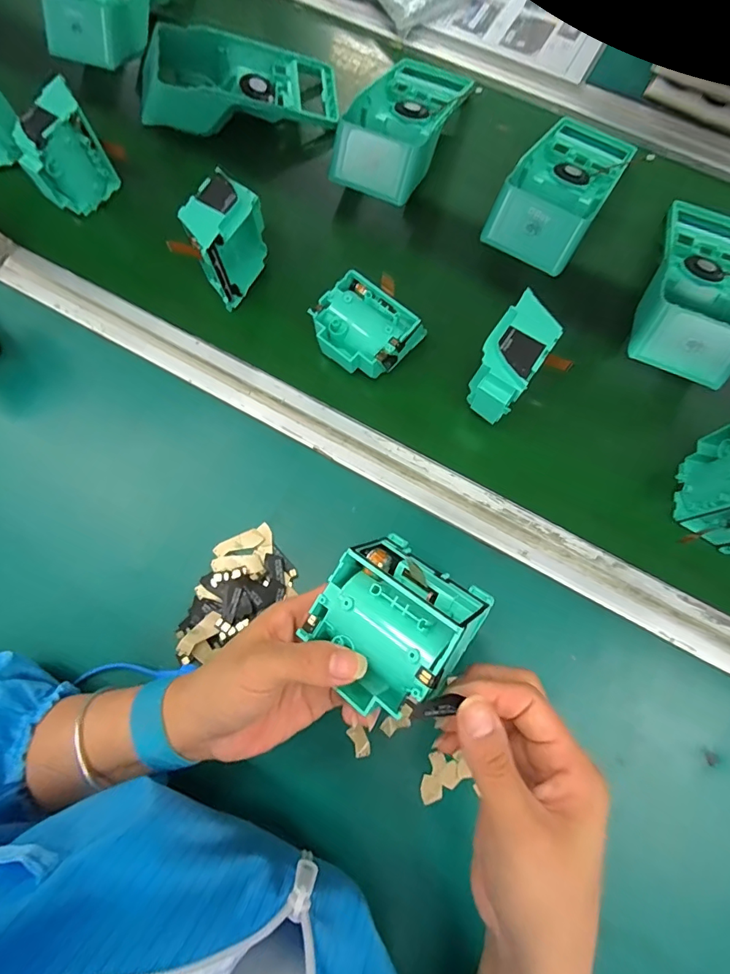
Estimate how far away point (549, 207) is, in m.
0.402
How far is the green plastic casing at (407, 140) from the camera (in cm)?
44.8
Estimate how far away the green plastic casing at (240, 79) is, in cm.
45.7
